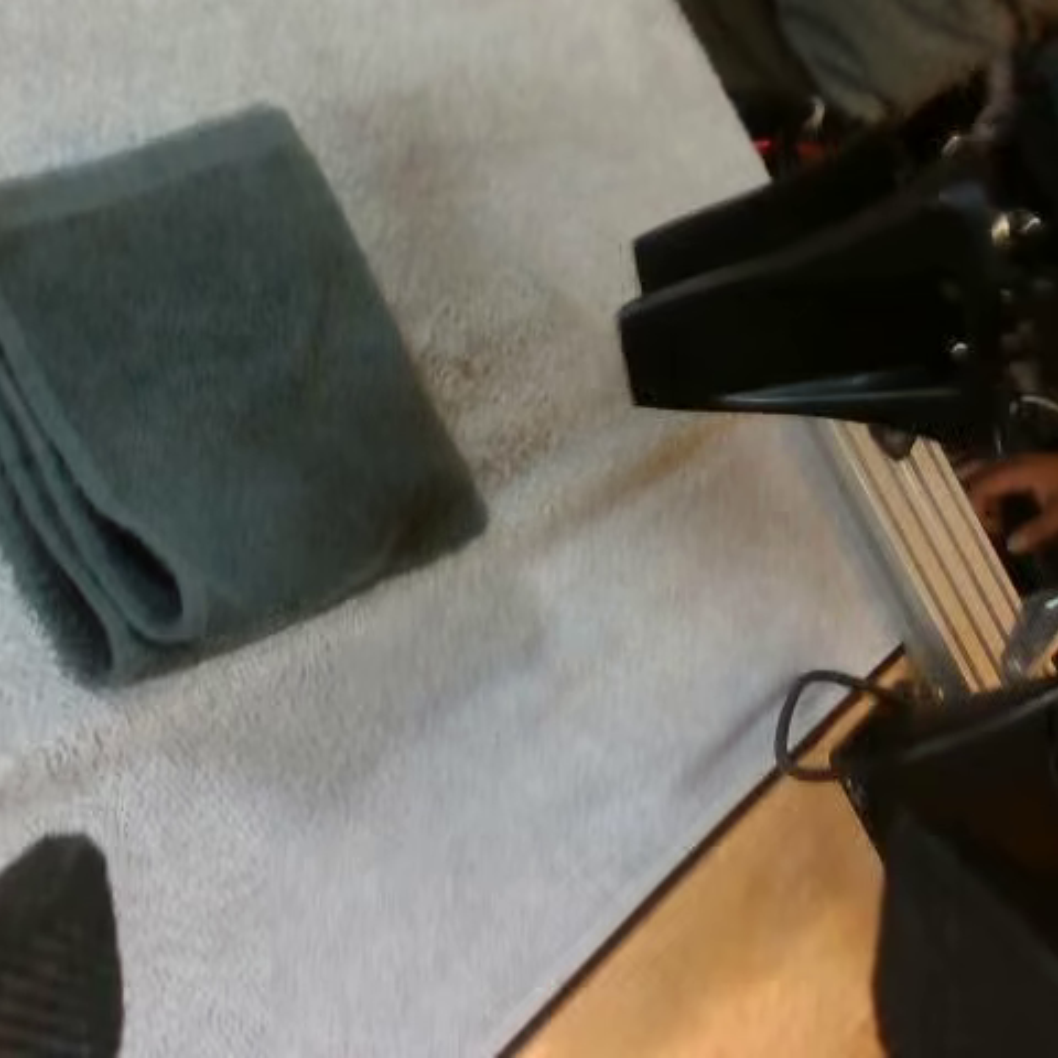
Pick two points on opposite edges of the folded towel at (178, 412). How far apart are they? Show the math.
Actual size ≈ 14.8 cm
Endpoints: (58, 172), (284, 624)
Size in pixels = √((284 - 58)² + (624 - 172)²) = 505 px
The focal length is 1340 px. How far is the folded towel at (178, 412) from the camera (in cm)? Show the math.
Distance = focal length · actual size / size in pixels = 1340 · 14.8 / 505 = 39.3 cm
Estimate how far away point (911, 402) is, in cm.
26.8
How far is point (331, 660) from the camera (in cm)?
40.3
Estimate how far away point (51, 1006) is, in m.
0.104
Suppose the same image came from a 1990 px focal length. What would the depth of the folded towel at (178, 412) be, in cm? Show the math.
Distance = focal length · actual size / size in pixels = 1990 · 14.8 / 505 = 58.3 cm
